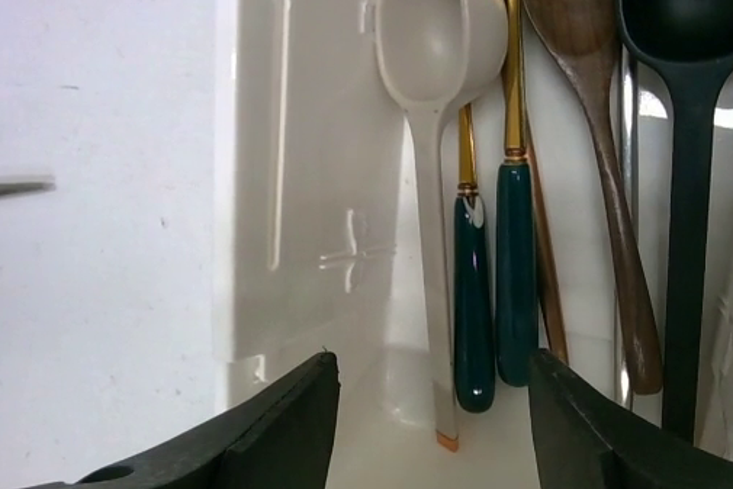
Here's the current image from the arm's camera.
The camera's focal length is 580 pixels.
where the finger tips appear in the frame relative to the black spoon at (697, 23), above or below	below
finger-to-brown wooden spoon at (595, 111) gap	0.095 metres
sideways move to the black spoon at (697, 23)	0.073 metres right
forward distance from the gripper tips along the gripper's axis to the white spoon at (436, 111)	0.077 metres
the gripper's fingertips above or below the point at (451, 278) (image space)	below
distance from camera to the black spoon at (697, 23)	0.156 metres
